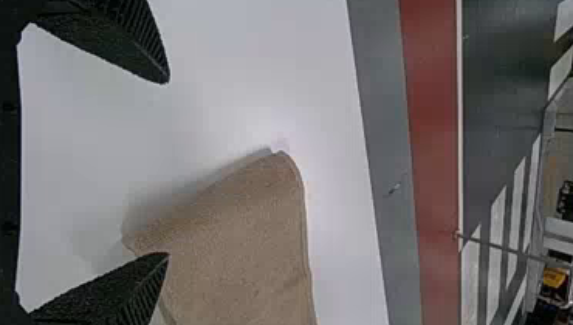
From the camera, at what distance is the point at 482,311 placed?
458.2 centimetres

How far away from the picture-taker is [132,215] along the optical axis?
0.30 m

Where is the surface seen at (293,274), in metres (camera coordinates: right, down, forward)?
(0.010, 0.148, 0.439)

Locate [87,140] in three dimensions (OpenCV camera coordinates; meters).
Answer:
(-0.155, -0.017, 0.268)

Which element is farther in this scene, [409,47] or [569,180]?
[569,180]

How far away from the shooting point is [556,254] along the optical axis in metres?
6.66

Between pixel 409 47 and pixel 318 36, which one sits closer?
pixel 318 36

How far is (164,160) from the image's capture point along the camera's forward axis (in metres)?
0.31

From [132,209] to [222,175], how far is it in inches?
3.62

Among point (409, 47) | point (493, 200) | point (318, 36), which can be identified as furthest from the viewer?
point (493, 200)

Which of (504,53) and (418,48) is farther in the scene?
(504,53)

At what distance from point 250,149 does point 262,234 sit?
102 millimetres

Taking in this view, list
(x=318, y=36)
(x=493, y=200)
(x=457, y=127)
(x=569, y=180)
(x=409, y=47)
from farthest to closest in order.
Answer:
(x=569, y=180), (x=493, y=200), (x=457, y=127), (x=409, y=47), (x=318, y=36)

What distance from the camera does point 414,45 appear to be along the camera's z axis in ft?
7.02

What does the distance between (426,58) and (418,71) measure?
0.14 m

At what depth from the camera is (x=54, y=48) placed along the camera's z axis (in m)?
0.25

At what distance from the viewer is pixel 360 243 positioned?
21.28 inches

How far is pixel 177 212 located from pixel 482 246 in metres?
4.55

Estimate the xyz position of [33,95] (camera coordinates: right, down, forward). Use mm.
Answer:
(-177, -47, 242)

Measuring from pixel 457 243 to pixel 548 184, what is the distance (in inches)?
175.28

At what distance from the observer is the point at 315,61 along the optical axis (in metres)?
0.41

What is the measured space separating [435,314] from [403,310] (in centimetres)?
84.9

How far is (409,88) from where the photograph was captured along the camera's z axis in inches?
85.83
